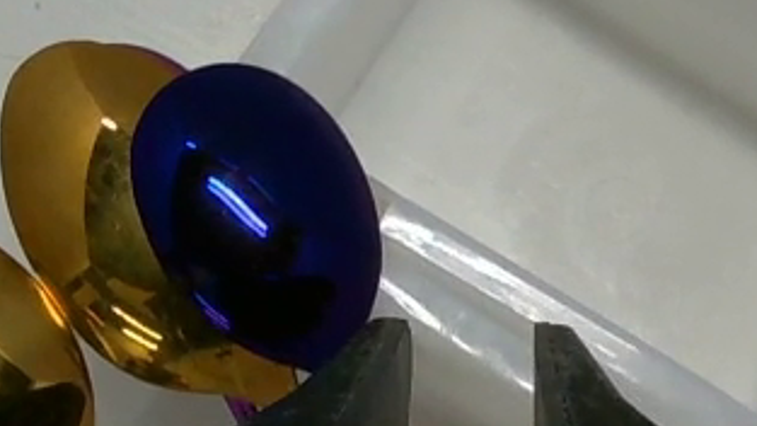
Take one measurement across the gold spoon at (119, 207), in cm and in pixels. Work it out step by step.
Real span ≈ 6.4 cm
Endpoints: (58, 43), (186, 388)
Span in pixels = √((186 − 58)² + (388 − 43)²) = 368 px
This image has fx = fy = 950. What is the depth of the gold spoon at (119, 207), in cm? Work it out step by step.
Distance = focal length × real span ÷ span in pixels = 950 × 6.4 ÷ 368 = 16.5 cm
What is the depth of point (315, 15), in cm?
18.4
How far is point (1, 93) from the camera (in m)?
0.243
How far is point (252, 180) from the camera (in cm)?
15.6
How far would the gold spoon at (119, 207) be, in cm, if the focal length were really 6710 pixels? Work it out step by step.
Distance = focal length × real span ÷ span in pixels = 6710 × 6.4 ÷ 368 = 116.7 cm
